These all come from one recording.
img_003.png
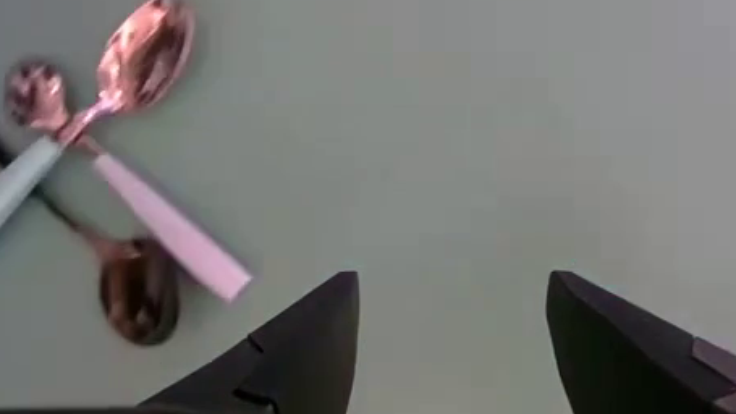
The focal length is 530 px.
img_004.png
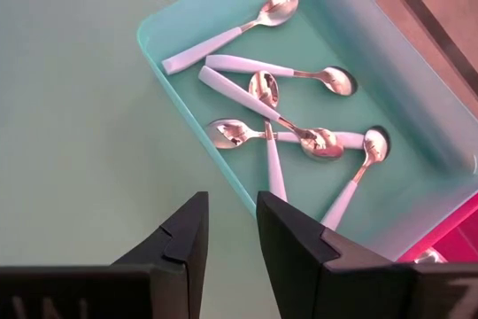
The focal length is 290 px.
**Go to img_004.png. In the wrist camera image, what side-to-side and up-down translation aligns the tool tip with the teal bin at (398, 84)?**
Right by 16.3cm; up by 2.8cm.

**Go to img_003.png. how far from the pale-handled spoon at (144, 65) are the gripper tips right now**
18.8cm.

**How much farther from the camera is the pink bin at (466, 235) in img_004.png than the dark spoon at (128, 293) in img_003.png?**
3.9cm.

